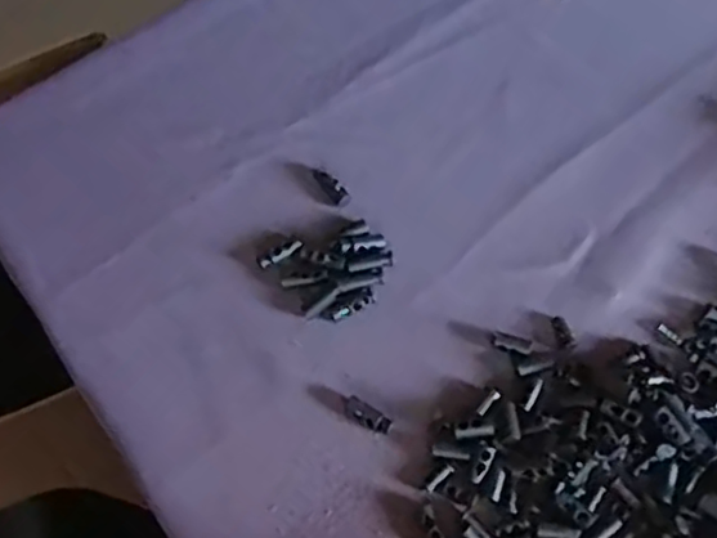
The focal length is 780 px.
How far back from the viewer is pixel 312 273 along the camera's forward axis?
1.339 feet

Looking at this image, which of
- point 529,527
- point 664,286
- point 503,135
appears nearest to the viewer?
point 529,527

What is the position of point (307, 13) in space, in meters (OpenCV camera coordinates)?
(-0.032, -0.157, 0.479)

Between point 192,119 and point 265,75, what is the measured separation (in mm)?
51

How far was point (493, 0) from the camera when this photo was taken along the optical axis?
49.5 centimetres

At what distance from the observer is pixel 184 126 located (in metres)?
0.450

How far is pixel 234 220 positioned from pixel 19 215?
121 millimetres

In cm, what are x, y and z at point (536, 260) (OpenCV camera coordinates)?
(9.3, -0.4, 41.5)

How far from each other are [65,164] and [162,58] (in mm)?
87

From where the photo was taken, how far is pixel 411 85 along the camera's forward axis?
0.465m

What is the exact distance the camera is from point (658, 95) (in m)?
0.460

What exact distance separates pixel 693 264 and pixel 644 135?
0.084 metres

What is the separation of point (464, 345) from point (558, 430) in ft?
0.200

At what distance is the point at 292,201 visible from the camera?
1.399 feet

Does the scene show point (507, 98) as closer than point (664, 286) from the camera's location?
No

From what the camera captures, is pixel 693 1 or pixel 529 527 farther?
pixel 693 1

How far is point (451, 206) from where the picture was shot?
430 millimetres

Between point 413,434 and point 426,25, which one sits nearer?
point 413,434

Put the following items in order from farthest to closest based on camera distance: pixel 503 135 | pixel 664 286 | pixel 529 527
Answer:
pixel 503 135 → pixel 664 286 → pixel 529 527

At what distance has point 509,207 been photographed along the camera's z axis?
1.410 ft

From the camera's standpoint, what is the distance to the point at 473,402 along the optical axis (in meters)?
0.378

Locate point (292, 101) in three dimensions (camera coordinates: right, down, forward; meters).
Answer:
(-0.039, -0.099, 0.457)

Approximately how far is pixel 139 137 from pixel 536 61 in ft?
0.788
